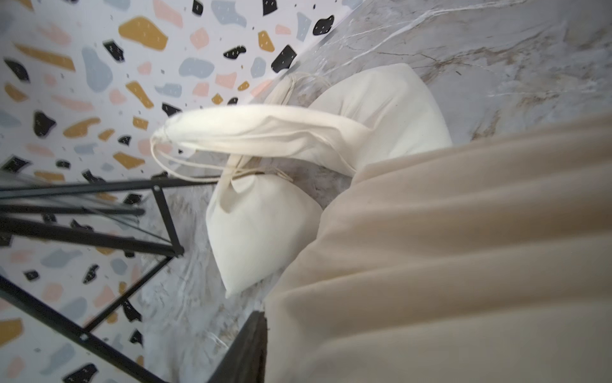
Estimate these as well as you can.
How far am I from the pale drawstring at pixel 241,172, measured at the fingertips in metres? 0.183 m
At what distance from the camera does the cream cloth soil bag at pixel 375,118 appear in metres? 0.213 m
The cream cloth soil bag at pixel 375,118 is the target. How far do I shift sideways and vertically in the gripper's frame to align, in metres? right: 0.072 m; up: 0.058 m
